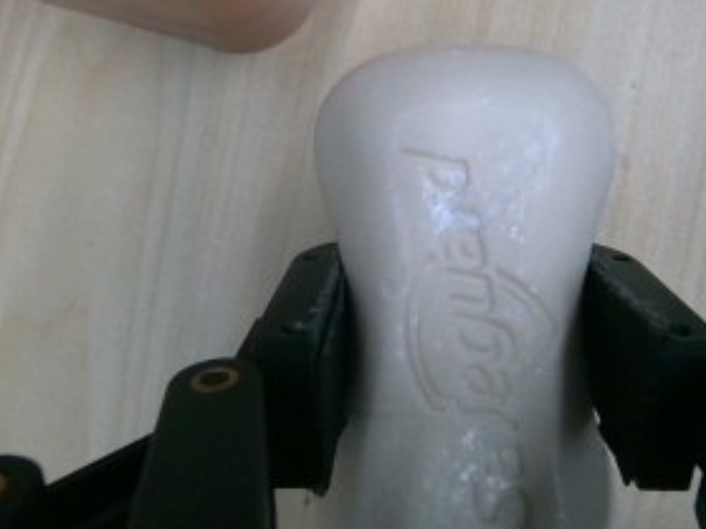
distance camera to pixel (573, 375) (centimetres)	7.7
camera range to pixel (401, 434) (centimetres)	7.3
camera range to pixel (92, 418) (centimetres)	15.4
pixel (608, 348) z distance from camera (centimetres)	7.6
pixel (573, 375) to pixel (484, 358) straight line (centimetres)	1.6
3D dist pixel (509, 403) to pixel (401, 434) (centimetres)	1.5
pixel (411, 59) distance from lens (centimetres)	7.7
